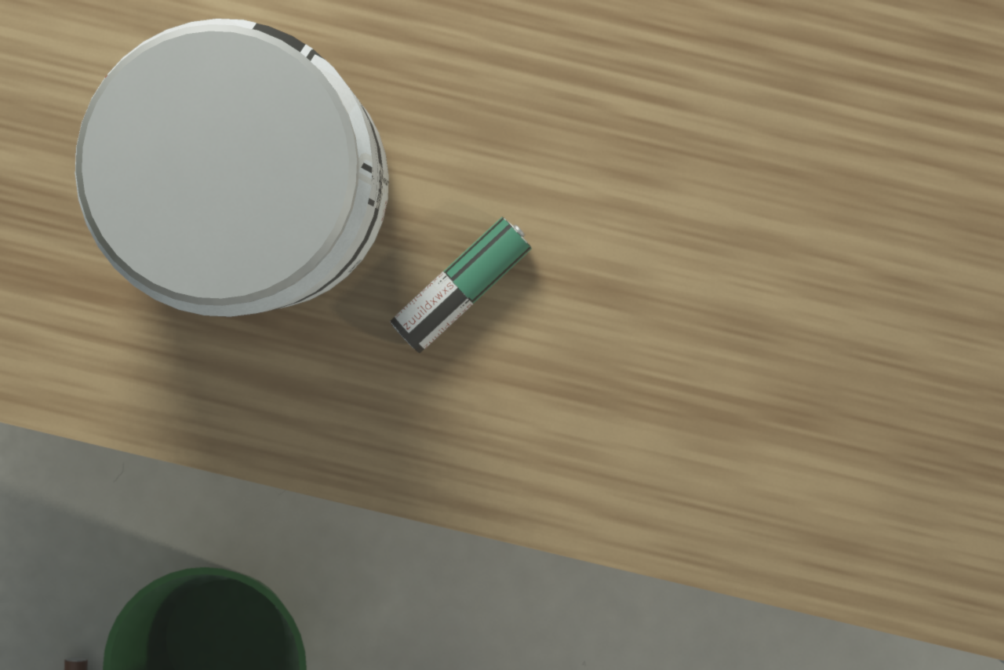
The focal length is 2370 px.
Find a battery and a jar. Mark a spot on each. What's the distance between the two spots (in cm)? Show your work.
Battery: at (461, 284), depth ≈ 75.8 cm
Jar: at (230, 169), depth ≈ 63.4 cm
Difference in the image plane ≈ 6.6 cm
Depth difference = 75.8 - 63.4 = 12.4 cm
Total distance = √(difference in the image plane² + depth difference²) = √(6.6² + 12.4²) = 14.0 cm
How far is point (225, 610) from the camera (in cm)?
107.9
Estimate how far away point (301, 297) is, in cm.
68.7
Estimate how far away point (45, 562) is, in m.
1.08
